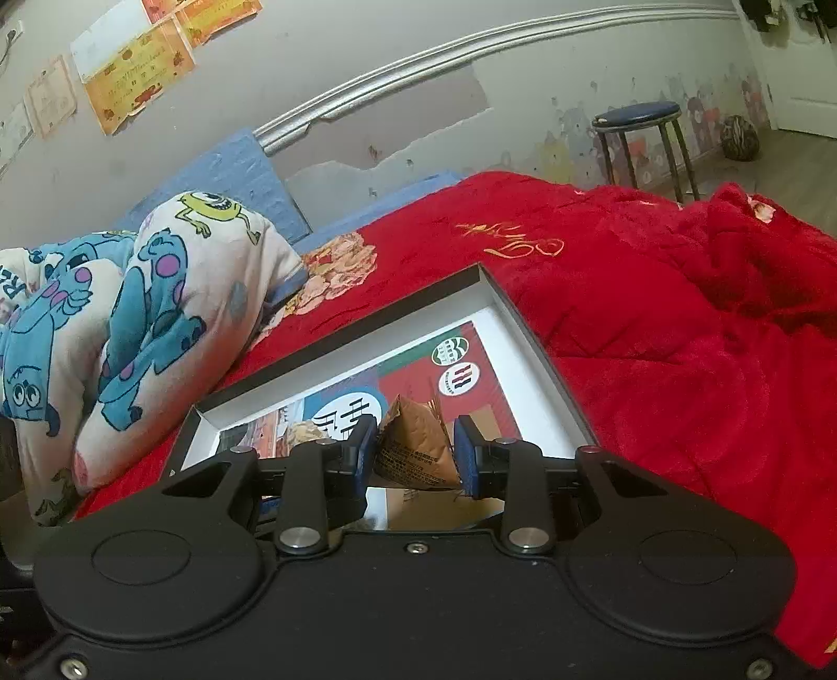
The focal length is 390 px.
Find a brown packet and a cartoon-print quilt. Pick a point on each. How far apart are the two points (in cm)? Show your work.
Brown packet: at (414, 456), depth ≈ 13.6 cm
Cartoon-print quilt: at (120, 329), depth ≈ 39.7 cm
Difference across the image ≈ 38.4 cm
Depth difference = 39.7 − 13.6 = 26.1 cm
Total distance = √(difference across the image² + depth difference²) = √(38.4² + 26.1²) = 46.4 cm
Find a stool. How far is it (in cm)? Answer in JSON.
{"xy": [637, 116], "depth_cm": 85.2}
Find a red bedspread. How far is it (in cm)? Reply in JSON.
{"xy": [690, 329], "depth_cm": 19.8}
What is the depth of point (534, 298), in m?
0.273
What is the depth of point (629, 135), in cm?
125.9
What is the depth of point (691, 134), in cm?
134.8
